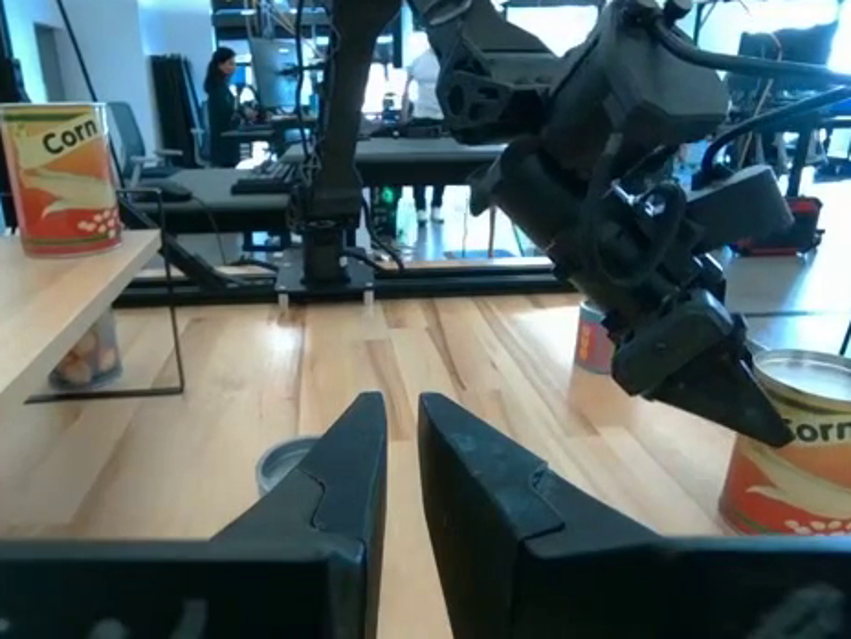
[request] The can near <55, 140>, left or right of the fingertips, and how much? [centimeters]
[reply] Probably 20.3 cm left.
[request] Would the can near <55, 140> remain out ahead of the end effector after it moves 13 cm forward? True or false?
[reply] True.
